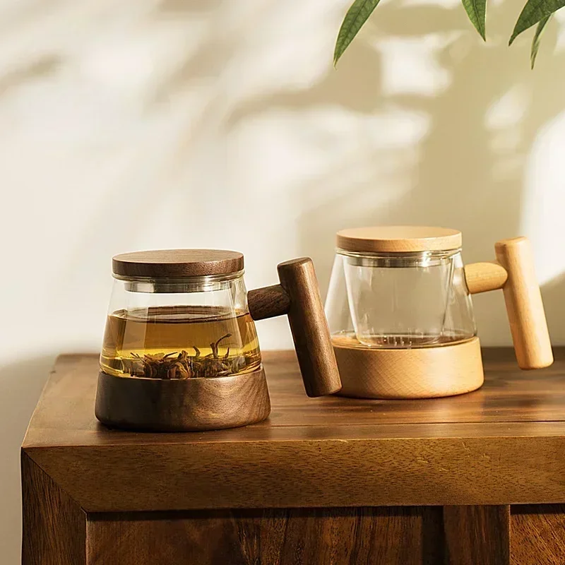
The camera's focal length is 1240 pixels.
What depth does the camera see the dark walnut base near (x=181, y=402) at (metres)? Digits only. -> 0.704
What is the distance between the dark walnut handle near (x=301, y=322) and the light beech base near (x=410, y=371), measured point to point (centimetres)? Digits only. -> 8.5
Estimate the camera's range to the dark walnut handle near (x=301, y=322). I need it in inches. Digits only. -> 28.9
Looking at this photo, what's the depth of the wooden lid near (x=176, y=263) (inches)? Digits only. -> 27.8
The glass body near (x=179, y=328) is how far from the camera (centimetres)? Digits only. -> 71.2
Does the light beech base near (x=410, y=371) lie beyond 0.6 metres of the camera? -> yes
